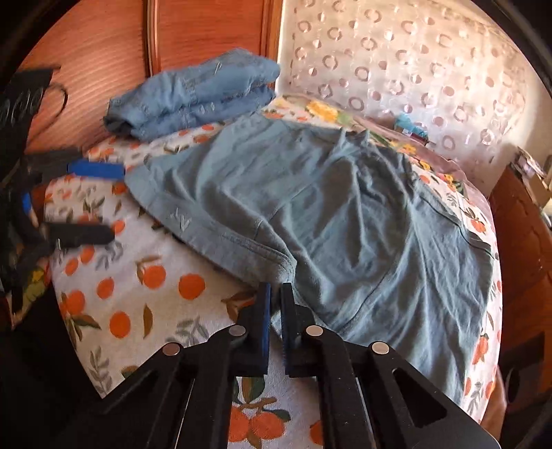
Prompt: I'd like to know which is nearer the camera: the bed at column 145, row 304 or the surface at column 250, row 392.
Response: The surface at column 250, row 392.

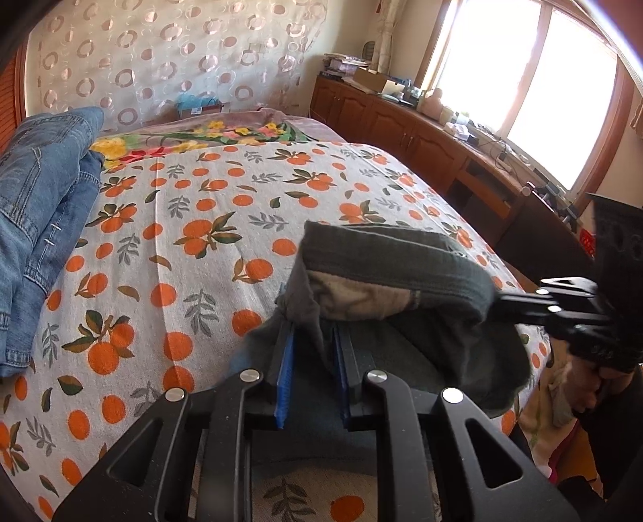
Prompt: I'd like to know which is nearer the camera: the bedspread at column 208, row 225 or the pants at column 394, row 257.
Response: The pants.

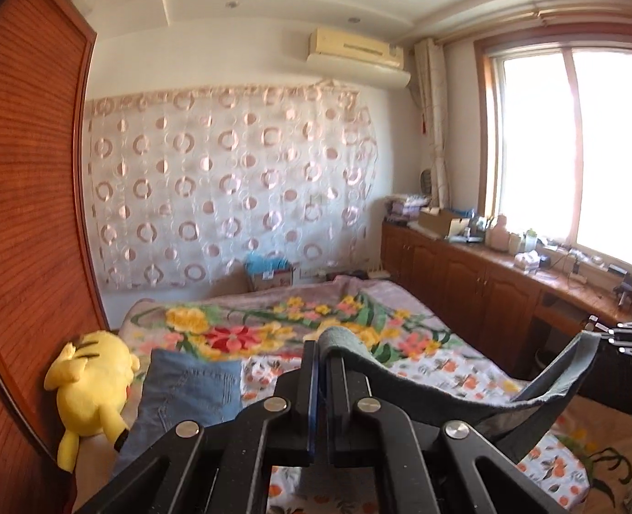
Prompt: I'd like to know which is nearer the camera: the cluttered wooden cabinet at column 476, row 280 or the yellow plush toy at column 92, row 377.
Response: The yellow plush toy.

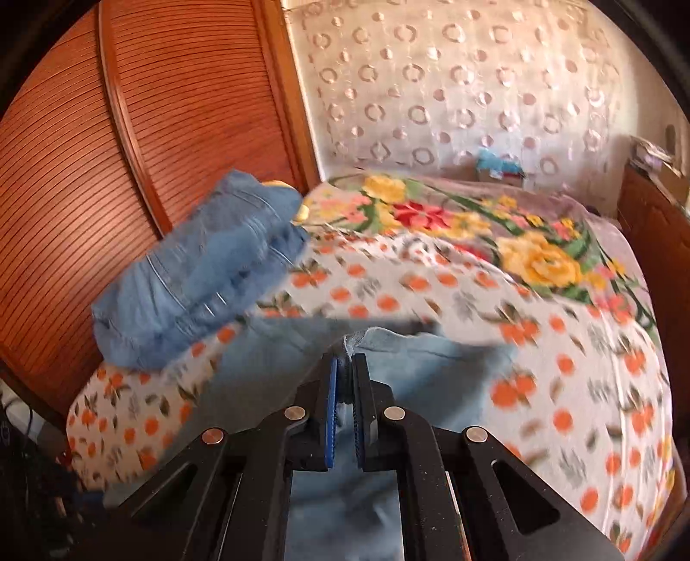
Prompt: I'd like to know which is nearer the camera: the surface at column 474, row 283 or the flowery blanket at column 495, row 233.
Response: The surface at column 474, row 283.

